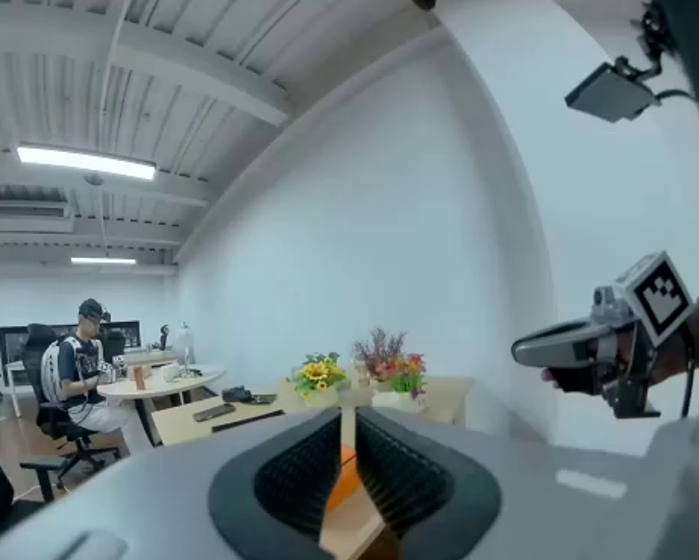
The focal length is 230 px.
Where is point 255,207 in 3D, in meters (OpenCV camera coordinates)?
(-0.933, -0.739, 2.160)

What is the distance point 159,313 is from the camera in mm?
4214

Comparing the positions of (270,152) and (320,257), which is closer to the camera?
(320,257)

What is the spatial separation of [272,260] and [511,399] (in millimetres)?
1932

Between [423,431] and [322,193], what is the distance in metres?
1.66

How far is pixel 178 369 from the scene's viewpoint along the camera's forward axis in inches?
54.92

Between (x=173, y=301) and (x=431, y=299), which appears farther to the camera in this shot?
(x=173, y=301)

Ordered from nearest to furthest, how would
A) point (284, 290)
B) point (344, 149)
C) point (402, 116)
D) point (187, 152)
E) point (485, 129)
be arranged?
point (485, 129) → point (402, 116) → point (344, 149) → point (284, 290) → point (187, 152)

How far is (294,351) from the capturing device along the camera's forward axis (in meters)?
1.72

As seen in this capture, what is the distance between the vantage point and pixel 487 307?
0.91 metres

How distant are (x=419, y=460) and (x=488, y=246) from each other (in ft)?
3.48

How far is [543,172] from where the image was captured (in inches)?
22.89

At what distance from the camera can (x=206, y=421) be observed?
680mm

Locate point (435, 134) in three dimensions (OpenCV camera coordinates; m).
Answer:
(0.454, -0.777, 1.077)

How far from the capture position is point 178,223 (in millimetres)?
3721

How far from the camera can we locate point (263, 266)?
2.04m

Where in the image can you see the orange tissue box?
(338,484)

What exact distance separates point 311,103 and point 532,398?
7.544 ft
